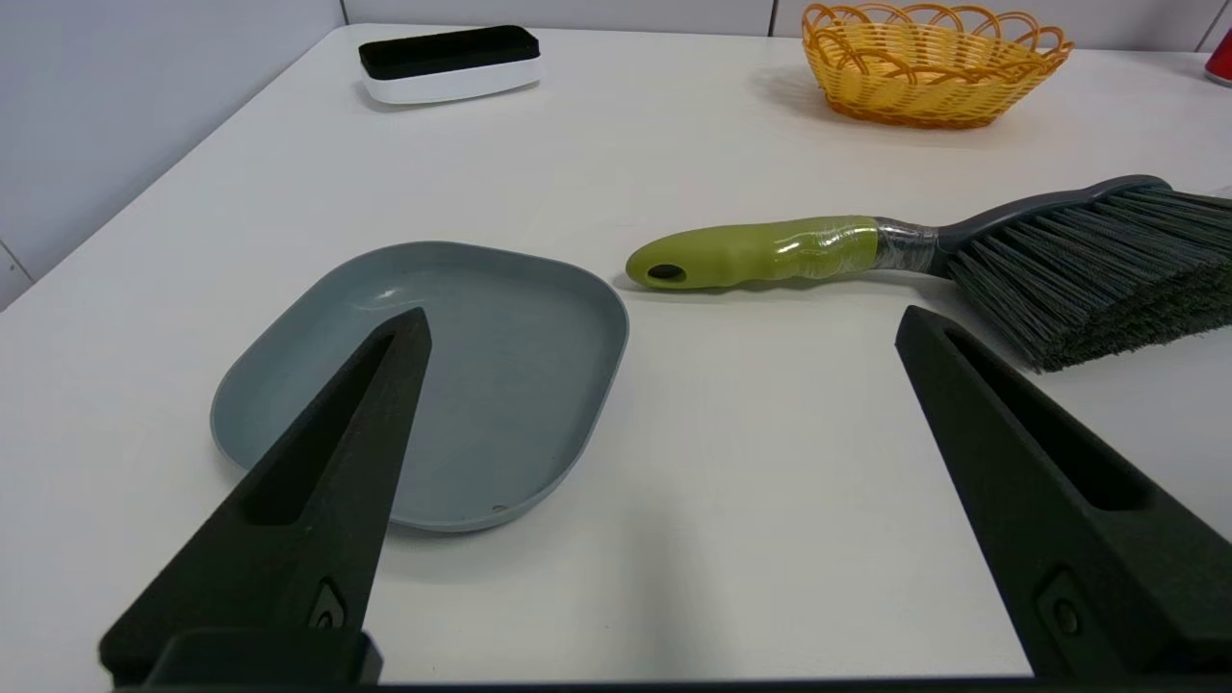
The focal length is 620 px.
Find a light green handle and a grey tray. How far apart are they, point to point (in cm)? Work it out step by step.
Light green handle: at (823, 246), depth ≈ 28.3 cm
Grey tray: at (527, 319), depth ≈ 26.5 cm
Offset across the image ≈ 13.6 cm
Depth offset = 28.3 - 26.5 = 1.8 cm
Total distance = sqrt(offset across the image^2 + depth offset^2) = sqrt(13.6^2 + 1.8^2) = 13.7 cm
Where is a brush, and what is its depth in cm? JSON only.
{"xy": [1089, 268], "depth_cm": 25.0}
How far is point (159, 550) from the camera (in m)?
0.18
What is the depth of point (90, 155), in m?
0.32
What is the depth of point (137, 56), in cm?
34.8
